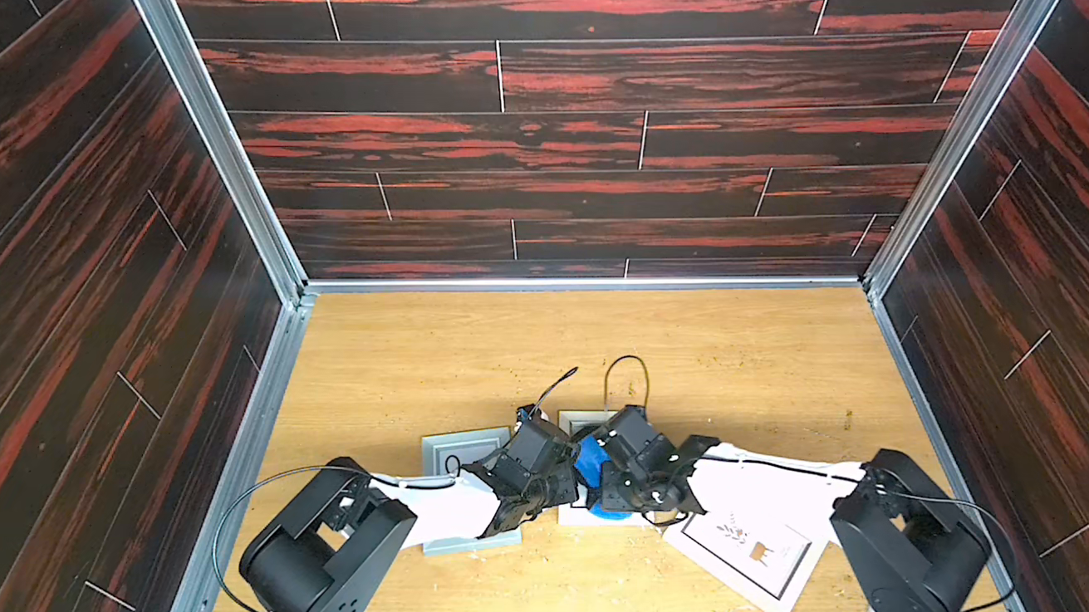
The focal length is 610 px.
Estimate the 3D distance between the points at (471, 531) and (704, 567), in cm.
39.0
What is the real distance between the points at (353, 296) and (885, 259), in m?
1.05
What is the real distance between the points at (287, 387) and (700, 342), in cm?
75.6
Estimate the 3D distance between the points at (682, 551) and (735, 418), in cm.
25.5
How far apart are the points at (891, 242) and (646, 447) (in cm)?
75.1
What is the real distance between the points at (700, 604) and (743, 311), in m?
0.57
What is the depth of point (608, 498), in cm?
82.5
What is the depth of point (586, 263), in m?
1.24
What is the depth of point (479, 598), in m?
0.85
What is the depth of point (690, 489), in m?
0.65
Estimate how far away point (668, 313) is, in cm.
119.2
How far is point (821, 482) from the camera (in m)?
0.53
